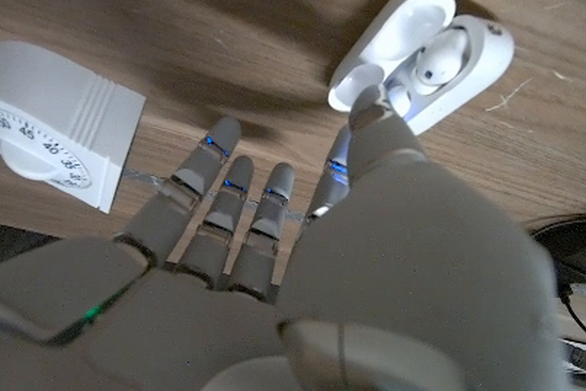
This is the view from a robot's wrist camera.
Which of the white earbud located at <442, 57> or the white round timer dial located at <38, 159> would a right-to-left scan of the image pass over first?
the white earbud
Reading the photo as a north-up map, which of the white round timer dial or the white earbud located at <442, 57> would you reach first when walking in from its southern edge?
the white round timer dial
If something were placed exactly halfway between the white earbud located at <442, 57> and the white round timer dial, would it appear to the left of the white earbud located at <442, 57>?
yes
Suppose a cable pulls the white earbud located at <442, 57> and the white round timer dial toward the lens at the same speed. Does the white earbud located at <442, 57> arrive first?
yes
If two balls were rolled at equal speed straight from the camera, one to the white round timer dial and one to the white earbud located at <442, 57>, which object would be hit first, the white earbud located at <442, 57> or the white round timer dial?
the white earbud
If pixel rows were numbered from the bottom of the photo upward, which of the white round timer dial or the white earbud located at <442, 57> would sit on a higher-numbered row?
the white earbud
